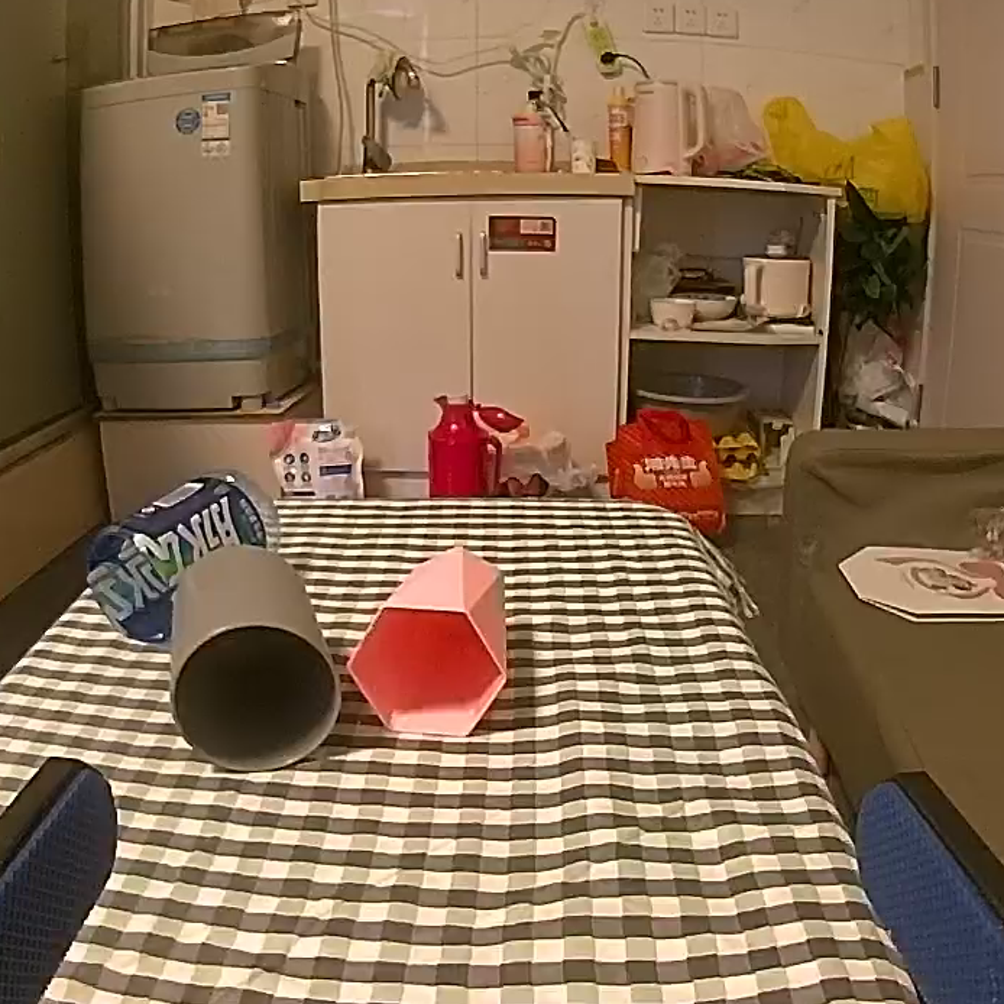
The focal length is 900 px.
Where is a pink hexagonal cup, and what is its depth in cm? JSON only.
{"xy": [431, 660], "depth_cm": 39.4}
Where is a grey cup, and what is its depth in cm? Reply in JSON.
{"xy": [255, 679], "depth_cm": 40.6}
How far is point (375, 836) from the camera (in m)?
0.322
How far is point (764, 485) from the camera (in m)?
2.112
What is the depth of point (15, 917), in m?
0.077
